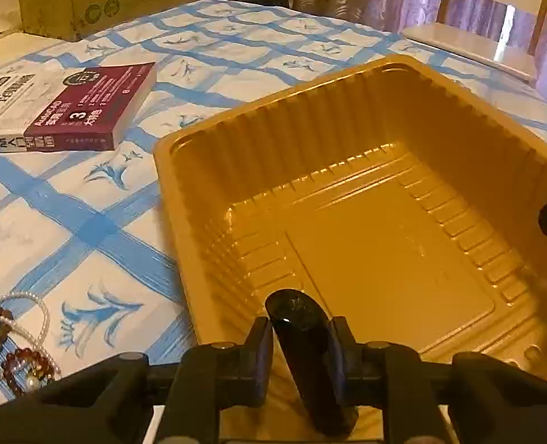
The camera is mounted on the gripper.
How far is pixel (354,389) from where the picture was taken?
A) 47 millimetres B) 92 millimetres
B
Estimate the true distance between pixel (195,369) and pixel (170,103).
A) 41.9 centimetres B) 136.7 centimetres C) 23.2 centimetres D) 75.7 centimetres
A
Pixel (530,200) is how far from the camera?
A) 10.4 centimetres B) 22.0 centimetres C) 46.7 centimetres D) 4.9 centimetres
B
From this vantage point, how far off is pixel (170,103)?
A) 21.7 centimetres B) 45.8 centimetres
B
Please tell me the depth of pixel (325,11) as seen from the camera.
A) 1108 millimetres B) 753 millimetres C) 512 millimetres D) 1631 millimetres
D
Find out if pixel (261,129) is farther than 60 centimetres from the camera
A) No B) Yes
A
